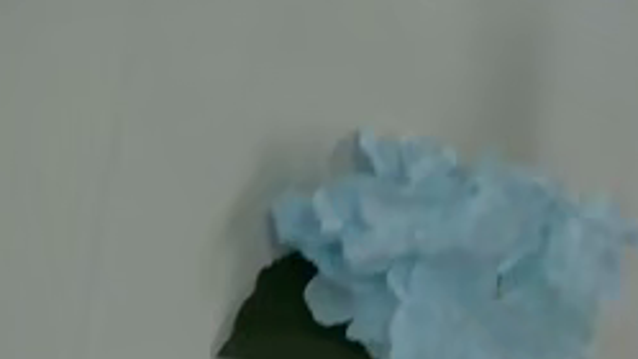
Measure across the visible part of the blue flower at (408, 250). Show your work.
Physical size ≈ 15.1 cm
Edge pixels: (279, 199), (595, 326)
Size in pixels = √((595 - 279)² + (326 - 199)²) = 341 px
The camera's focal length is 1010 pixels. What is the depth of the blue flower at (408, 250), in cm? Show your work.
Depth = focal length · physical size / size in pixels = 1010 · 15.1 / 341 = 44.7 cm
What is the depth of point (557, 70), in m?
0.618
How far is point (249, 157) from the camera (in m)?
0.448
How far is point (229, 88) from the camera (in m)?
0.440
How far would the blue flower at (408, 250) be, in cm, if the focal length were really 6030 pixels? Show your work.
Depth = focal length · physical size / size in pixels = 6030 · 15.1 / 341 = 267.0 cm
